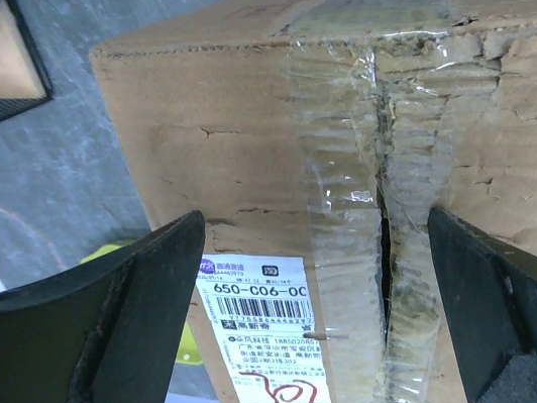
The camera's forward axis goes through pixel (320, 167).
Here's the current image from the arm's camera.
Query: Can you work out the 3D position of the white label relative to the camera? Please use x forward, y left, z up and give the numbers in meters.
Result: (0.165, 0.027, -0.054)
